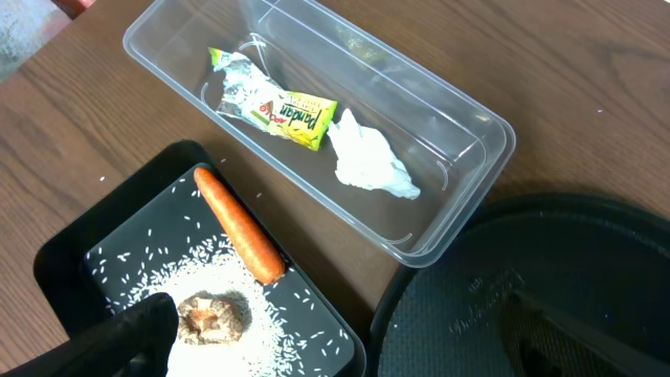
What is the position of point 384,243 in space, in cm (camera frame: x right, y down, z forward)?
(4.1, 4.7, 29.1)

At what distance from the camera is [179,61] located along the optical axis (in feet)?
1.170

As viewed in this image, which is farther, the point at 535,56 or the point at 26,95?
the point at 26,95

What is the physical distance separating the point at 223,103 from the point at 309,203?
0.140 metres

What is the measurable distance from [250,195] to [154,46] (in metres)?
0.167

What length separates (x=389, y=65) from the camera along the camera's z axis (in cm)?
28.7

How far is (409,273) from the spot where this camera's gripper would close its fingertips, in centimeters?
22.9

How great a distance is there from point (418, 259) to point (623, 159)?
10.02 inches

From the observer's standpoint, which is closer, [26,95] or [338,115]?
[338,115]

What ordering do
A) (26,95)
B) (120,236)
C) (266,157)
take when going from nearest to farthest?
(266,157) → (120,236) → (26,95)

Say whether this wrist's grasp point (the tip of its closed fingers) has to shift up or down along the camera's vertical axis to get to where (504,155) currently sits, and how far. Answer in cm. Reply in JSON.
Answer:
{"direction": "up", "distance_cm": 5.8}

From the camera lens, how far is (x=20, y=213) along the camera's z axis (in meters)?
0.364

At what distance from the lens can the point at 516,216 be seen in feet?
1.054

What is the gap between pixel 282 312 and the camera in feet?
1.026

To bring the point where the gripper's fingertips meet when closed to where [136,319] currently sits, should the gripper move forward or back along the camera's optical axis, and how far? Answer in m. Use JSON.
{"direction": "back", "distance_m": 0.018}

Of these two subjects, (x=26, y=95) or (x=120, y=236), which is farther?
(x=26, y=95)

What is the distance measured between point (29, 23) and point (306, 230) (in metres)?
0.481

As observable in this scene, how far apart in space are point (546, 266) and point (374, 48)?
25.0cm

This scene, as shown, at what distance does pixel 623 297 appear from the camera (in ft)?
0.981

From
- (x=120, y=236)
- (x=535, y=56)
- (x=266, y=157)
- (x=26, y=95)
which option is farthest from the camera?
(x=26, y=95)

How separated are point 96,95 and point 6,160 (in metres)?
0.121

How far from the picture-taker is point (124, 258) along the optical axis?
13.33 inches

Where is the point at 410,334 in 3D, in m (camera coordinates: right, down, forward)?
(0.065, 0.129, 0.301)

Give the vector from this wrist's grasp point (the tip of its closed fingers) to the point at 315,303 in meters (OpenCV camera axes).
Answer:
(-0.019, 0.072, 0.218)

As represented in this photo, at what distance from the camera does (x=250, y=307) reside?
12.43 inches

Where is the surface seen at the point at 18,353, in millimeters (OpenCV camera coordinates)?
(-307, 159, 325)

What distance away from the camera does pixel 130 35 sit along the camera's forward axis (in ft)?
0.943
